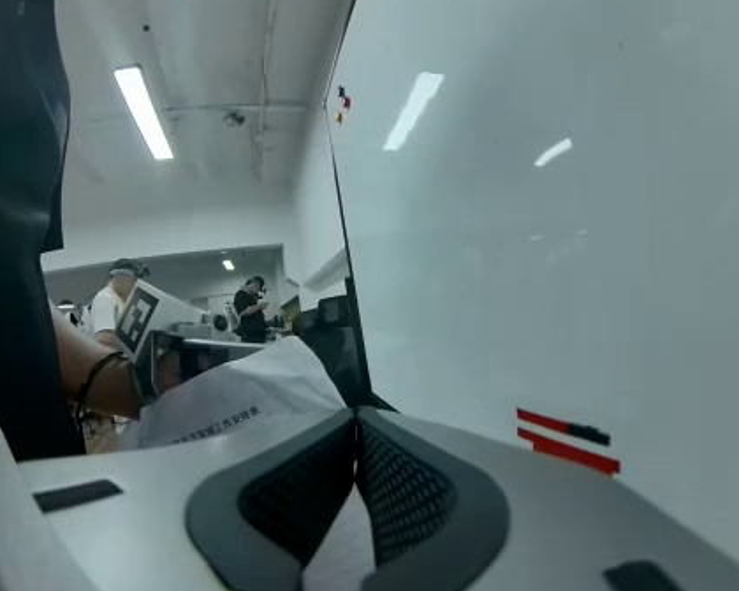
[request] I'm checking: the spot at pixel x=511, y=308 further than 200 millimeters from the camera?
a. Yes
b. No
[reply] a.
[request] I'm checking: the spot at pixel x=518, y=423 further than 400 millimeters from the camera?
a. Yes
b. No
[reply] b.
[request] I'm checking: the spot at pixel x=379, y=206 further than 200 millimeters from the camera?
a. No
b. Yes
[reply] b.
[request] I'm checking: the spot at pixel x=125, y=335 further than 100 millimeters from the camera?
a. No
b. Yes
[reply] b.
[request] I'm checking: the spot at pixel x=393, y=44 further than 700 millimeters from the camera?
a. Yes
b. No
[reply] b.
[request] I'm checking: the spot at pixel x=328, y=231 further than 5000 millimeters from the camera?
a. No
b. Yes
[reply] a.
